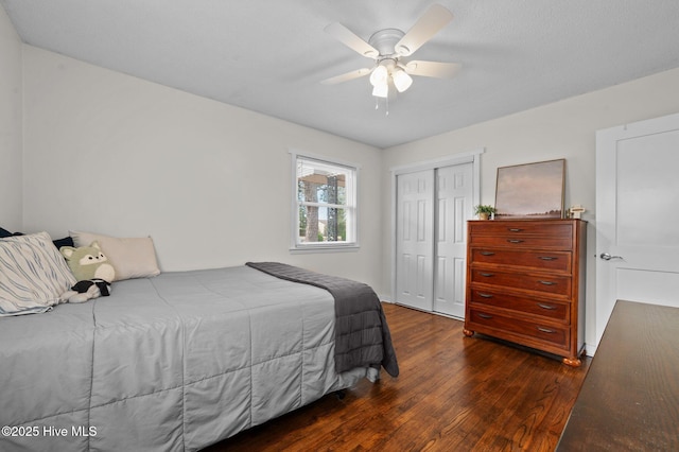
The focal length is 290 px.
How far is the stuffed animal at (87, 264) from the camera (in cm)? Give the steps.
Edge pixels: (60, 249), (114, 280)
True size: about 41.2 cm
Size in pixels = sqrt((114 - 60)^2 + (280 - 249)^2) = 62 px
Depth = focal length * true size / size in pixels = 290 * 41.2 / 62 = 192.7 cm
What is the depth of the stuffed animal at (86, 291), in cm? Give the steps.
Edge pixels: (62, 296), (111, 285)
True size: about 27.7 cm
Size in pixels = sqrt((111 - 62)^2 + (296 - 285)^2) = 50 px
Depth = focal length * true size / size in pixels = 290 * 27.7 / 50 = 160.7 cm
